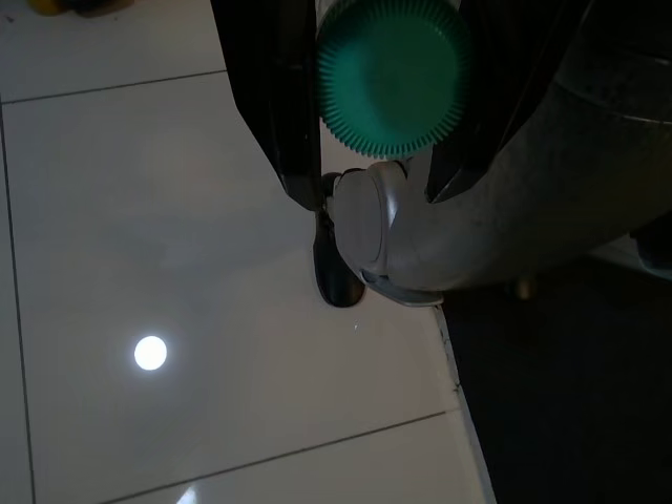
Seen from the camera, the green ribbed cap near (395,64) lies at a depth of 3 in.
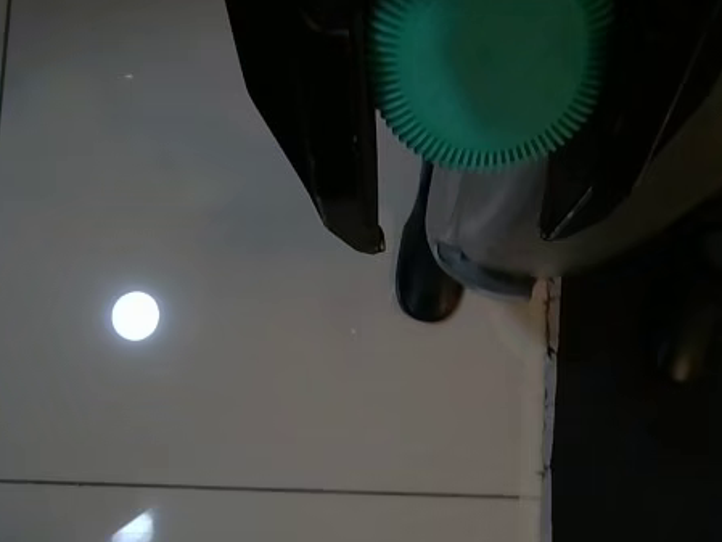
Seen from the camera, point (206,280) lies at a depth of 25 in.
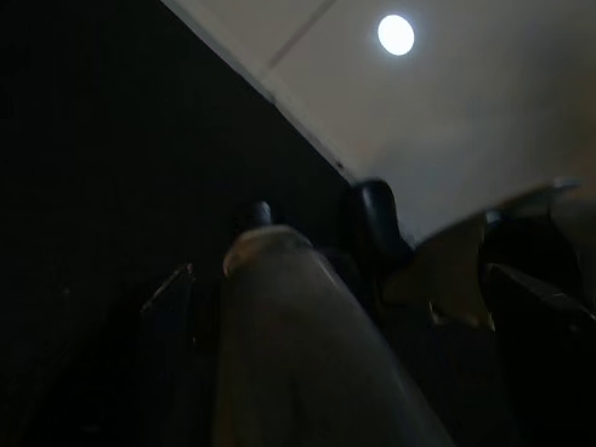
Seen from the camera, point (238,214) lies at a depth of 24 in.
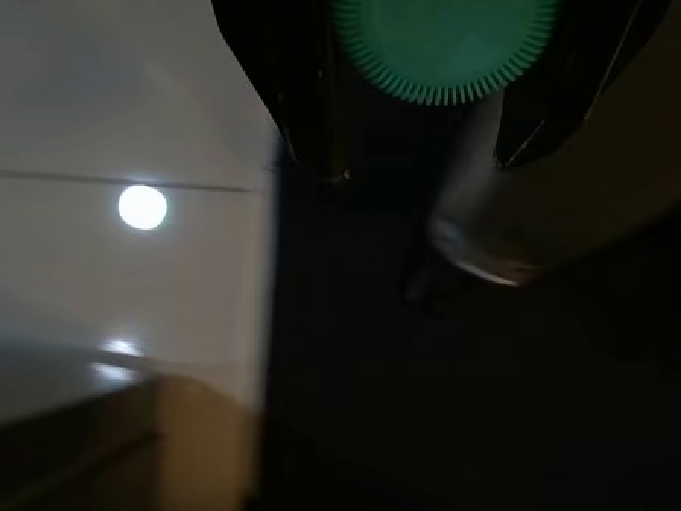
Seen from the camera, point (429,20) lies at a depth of 3 in.
